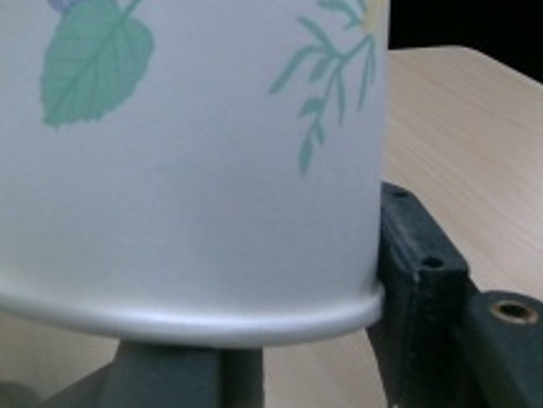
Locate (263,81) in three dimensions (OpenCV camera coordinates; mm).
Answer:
(-1, -16, 69)

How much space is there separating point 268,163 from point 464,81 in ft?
1.70

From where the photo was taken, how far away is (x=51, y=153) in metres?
0.07

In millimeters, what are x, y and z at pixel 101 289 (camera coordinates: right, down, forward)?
(-21, 10, 66)

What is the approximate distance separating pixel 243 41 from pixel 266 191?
0.02 m

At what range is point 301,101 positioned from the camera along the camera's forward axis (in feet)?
0.23

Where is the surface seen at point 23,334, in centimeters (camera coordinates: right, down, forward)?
(-10.5, 5.5, 22.9)

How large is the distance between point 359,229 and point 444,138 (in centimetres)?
37.0

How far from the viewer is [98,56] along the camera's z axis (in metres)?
0.07

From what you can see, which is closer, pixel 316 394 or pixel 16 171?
pixel 16 171

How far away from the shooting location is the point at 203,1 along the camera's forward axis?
0.07 metres

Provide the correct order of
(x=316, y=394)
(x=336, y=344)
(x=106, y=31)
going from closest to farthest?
(x=106, y=31)
(x=316, y=394)
(x=336, y=344)

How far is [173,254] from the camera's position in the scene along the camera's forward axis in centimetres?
6.7

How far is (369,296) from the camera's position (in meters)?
0.08

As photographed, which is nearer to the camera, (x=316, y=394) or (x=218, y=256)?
(x=218, y=256)

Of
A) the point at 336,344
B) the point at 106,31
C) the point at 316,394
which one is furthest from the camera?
the point at 336,344

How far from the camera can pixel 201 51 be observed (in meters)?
0.07

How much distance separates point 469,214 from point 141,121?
1.034ft

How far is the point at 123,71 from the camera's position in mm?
65

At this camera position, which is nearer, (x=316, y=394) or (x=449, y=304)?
(x=449, y=304)

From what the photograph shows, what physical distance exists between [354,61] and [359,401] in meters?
0.18

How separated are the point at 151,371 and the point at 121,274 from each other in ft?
0.04

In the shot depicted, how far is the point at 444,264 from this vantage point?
79 mm
